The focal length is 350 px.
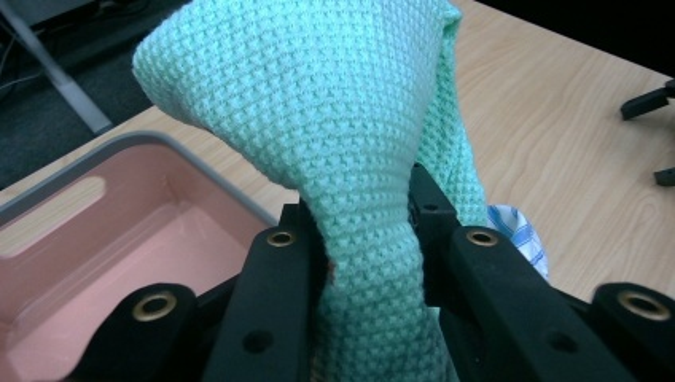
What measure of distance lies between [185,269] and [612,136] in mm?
476

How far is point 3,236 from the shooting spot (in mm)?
307

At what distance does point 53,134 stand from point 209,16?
65.09 inches

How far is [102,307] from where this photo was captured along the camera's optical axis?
0.900 ft

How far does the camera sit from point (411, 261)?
2.94 inches

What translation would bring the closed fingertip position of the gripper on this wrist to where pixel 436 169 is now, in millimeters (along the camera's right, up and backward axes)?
(24, 15, -4)

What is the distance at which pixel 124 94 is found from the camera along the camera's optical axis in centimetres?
145.8

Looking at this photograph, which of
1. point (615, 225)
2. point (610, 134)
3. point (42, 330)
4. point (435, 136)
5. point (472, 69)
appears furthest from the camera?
point (472, 69)

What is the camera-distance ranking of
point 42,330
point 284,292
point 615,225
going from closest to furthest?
point 284,292 → point 42,330 → point 615,225

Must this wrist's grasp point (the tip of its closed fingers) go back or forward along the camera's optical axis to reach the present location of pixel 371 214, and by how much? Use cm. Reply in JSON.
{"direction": "back", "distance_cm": 3.9}

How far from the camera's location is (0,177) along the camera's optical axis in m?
1.204

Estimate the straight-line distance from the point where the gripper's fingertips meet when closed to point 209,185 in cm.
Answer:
19.5

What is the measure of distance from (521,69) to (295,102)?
1.603 ft

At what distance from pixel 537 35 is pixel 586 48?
0.225 ft

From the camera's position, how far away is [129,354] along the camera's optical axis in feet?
0.165

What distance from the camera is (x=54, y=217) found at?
0.319 metres

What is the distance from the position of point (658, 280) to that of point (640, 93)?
10.63 inches

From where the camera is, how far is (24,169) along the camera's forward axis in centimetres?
122.8

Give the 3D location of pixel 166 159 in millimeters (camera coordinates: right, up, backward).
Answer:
(-146, 27, -293)

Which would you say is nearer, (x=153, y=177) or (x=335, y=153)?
(x=335, y=153)

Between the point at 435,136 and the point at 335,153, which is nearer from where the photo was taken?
the point at 335,153

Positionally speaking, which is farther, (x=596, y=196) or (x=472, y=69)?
(x=472, y=69)

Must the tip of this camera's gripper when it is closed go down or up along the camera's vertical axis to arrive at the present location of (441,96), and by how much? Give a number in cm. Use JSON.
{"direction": "up", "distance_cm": 4.0}

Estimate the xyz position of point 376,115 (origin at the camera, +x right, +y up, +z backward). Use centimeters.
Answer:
(0.8, 1.7, -7.6)

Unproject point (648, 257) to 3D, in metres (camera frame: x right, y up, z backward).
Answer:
(0.279, -0.059, -0.308)

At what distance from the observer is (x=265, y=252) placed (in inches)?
2.86

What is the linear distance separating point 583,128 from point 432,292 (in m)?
0.424
